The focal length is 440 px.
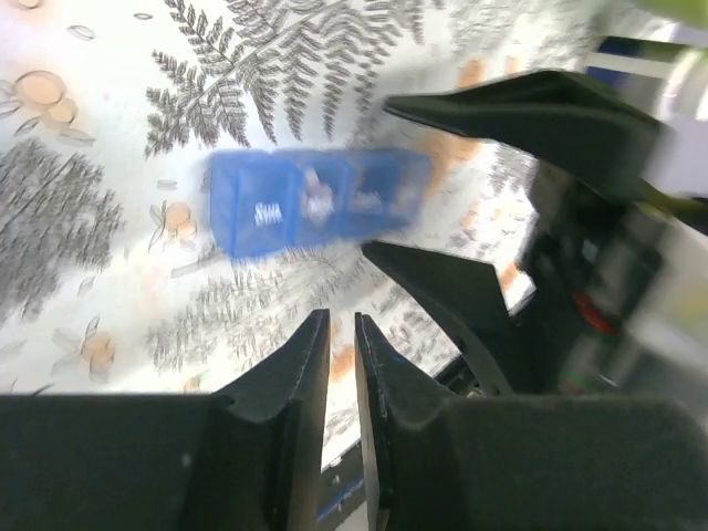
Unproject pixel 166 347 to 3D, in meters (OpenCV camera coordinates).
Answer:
(-0.081, 0.035, 0.195)

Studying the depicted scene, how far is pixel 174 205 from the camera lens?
6.54 inches

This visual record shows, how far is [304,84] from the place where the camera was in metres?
0.179

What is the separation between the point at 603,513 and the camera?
29 millimetres

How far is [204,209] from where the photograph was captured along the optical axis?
0.578 ft

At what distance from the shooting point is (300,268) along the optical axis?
0.753 feet

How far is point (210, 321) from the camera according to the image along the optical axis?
0.206 m

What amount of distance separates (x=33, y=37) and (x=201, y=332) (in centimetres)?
13.0

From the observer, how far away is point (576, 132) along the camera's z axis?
5.60 inches

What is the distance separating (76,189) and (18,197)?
0.016 meters

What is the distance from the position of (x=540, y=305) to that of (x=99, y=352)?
18.7 centimetres

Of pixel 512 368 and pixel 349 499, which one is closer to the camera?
pixel 512 368

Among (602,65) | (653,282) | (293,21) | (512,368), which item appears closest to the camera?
(653,282)

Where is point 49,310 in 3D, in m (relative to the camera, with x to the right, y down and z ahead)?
(-0.106, 0.015, 0.153)

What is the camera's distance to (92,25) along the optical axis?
0.124 meters

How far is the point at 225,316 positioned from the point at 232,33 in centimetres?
12.3

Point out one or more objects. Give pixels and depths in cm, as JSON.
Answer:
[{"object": "blurred strip", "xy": [315, 205], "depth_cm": 18.6}]

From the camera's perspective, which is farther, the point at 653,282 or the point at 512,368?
the point at 512,368
